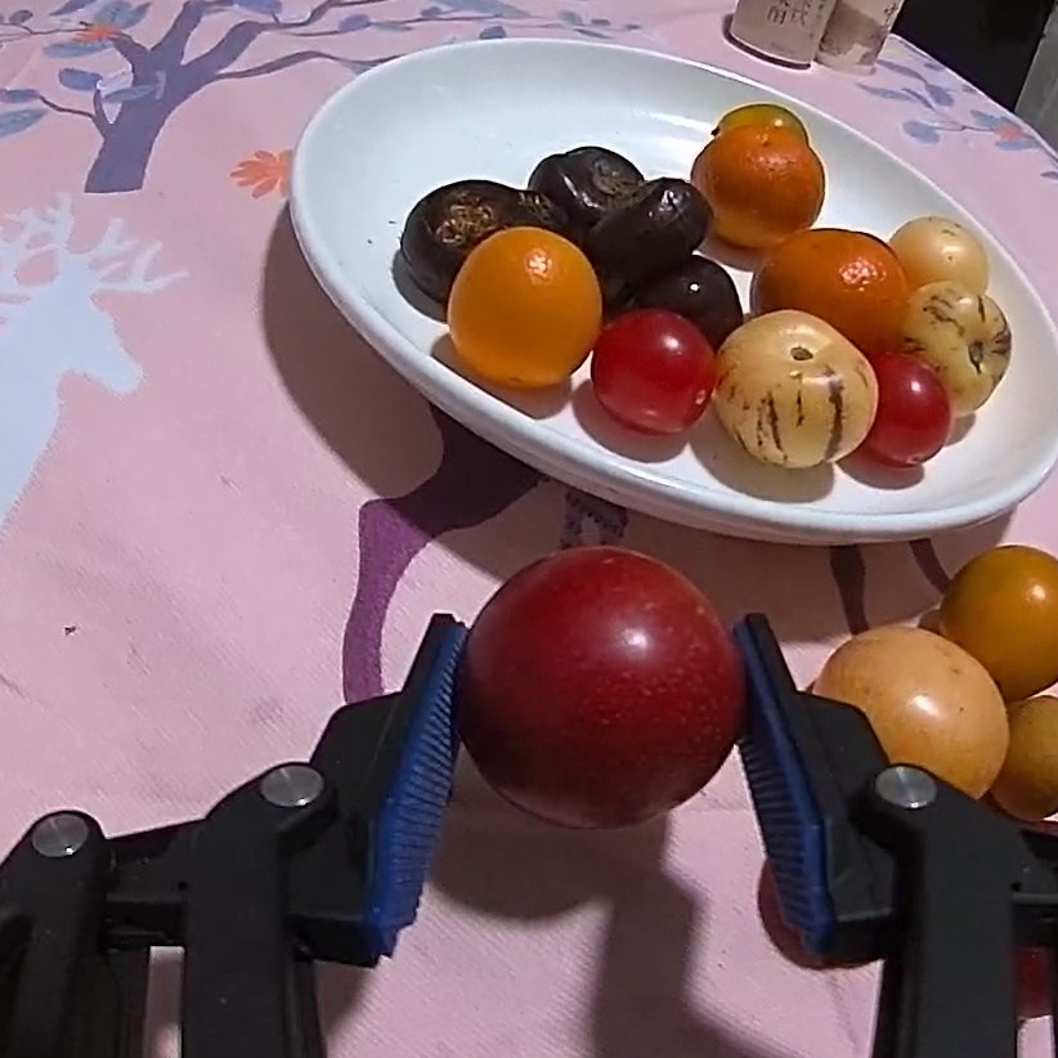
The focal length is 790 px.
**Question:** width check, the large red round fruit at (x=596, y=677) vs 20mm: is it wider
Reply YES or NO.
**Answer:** YES

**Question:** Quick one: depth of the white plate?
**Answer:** 263mm

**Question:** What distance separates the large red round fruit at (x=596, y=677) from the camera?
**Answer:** 95mm

